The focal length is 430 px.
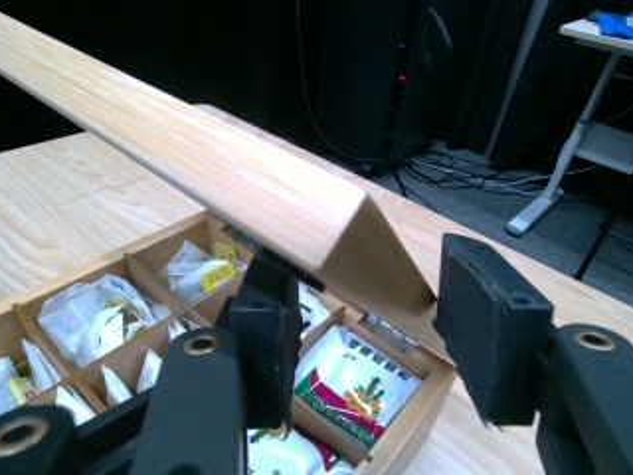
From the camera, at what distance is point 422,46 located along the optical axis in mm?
1699

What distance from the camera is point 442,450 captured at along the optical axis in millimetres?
284

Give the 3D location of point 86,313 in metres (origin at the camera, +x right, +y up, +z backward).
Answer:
(-0.144, -0.048, -0.274)

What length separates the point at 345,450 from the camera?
21.2 centimetres

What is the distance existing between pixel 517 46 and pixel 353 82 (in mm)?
873

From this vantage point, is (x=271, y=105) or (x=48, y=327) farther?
(x=271, y=105)

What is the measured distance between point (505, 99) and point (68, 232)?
85.42 inches

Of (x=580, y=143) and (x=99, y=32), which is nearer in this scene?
(x=99, y=32)

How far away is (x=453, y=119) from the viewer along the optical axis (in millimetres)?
2280

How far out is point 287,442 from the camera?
0.214 metres

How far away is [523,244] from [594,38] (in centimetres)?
75.6

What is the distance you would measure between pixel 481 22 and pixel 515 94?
371mm

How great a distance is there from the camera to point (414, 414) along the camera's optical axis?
8.84 inches

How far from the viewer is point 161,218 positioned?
18.33 inches

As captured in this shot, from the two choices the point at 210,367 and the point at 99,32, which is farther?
the point at 99,32

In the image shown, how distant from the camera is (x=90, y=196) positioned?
484 mm

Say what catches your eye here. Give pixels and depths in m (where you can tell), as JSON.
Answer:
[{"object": "lid", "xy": [161, 129]}, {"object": "tea bags", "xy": [351, 382], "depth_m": 0.244}]

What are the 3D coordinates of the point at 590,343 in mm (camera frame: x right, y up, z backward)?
(43, -17, -65)
